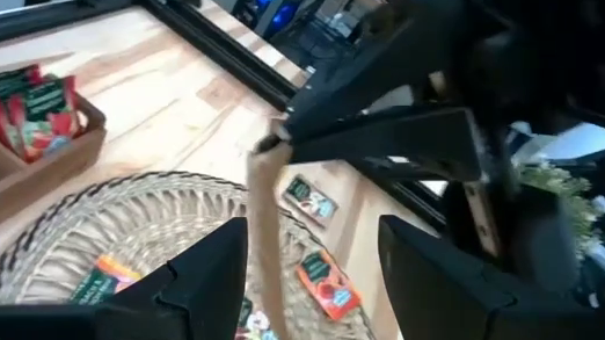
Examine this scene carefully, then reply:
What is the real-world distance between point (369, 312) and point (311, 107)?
37.2 cm

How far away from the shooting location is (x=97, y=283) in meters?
0.29

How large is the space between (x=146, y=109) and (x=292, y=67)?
34.3 cm

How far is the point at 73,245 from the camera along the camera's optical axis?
1.006ft

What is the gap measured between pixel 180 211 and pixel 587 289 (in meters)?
0.74

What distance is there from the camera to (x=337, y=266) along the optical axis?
46.6 cm

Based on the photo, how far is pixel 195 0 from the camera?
667mm

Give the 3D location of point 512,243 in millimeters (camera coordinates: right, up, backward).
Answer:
(82, -29, -151)

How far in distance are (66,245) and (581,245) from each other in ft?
1.90

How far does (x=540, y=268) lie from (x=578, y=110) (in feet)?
0.20

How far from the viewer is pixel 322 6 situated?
2.51 meters

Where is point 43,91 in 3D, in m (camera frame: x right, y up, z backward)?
(-0.210, 0.064, -0.291)

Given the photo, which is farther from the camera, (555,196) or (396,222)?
(555,196)

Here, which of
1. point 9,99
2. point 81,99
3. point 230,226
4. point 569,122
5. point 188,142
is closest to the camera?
point 230,226

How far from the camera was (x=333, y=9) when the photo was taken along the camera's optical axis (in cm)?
262.7

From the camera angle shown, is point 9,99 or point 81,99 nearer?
point 9,99

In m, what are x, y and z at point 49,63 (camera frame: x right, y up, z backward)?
(-0.294, 0.124, -0.416)

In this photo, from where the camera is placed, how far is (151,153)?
42.1 cm

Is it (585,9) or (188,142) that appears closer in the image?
(585,9)

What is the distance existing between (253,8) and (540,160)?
74.08 inches

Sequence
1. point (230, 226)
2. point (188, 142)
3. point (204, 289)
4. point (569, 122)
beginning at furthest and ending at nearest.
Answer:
point (188, 142) > point (569, 122) > point (230, 226) > point (204, 289)

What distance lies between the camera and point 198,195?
414 millimetres

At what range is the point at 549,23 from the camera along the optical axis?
12.8 cm
